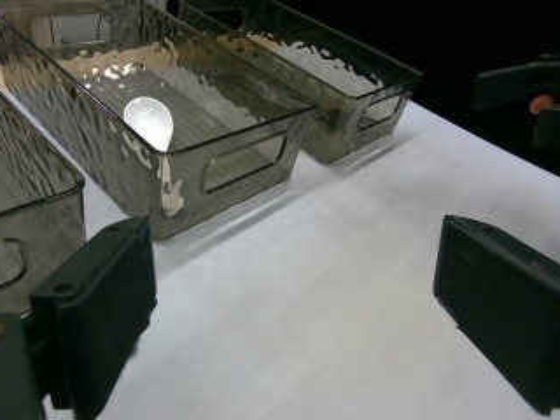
(1) Which is the more faraway one, the point at (422, 249) or the point at (266, 123)? Format: JSON
Solution: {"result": "point at (422, 249)"}
(2) Which is the more faraway one, the point at (203, 41) or the point at (83, 296)? Format: JSON
Solution: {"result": "point at (203, 41)"}
(3) Which is the more faraway one, the point at (69, 207) or the point at (308, 179)? Format: JSON
Solution: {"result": "point at (308, 179)"}
(4) How far is the white spoon at (149, 121) to the point at (266, 123) in centimetres? Format: JSON
Solution: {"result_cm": 13.1}
(5) How far is the point at (308, 179) away from the point at (69, 207) in centimetres? Format: JSON
Solution: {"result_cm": 22.9}
